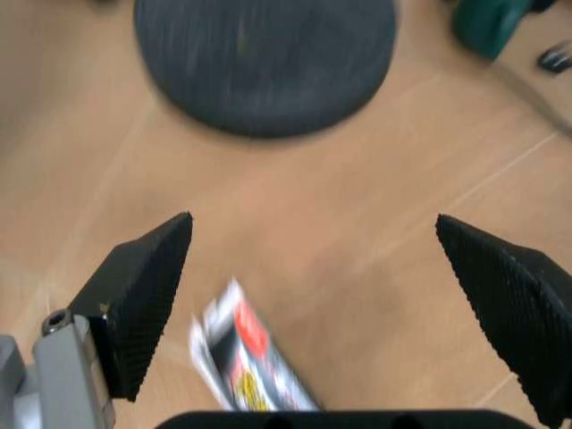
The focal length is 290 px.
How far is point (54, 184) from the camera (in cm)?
37.4
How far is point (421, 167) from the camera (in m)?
0.396
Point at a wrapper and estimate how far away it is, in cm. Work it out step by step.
Position in the image: (246, 358)
Edge pixels: (209, 387), (274, 345)
Span in the image = sqrt((274 - 209)^2 + (387 - 345)^2) = 77 px
Real span ≈ 7.5 cm
Depth = focal length * real span / span in the image = 290 * 7.5 / 77 = 28.2 cm
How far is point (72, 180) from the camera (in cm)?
37.7
